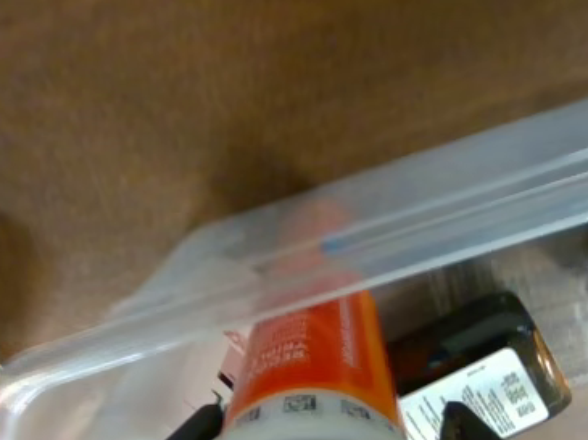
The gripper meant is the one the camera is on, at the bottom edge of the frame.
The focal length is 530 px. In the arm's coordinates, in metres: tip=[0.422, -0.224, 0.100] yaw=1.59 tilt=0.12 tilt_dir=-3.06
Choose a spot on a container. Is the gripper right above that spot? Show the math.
Container: pixel (492, 207)
Going straight down, the gripper lands at: (338, 242)
Offset right in the picture ≈ 0.029 m
Offset up in the picture ≈ 0.038 m
Picture right, in the arm's axes = (cos(yaw), sin(yaw)) = (cos(1.59), sin(1.59)) = (-0.019, 1.000)
Picture up, in the arm's axes = (-sin(yaw), cos(yaw)) = (-1.000, -0.019)
Move = offset right × picture right + offset up × picture up = 0.029 × (-0.019, 1.000) + 0.038 × (-1.000, -0.019) = (-0.039, 0.028) m
New position = tip + move = (0.422, -0.224) + (-0.039, 0.028) = (0.383, -0.196) m
Distance to move = √((-0.039)² + 0.028²) = 0.048 m
Lined up (within 0.02 m)? 0.048 ≥ 0.02, so no
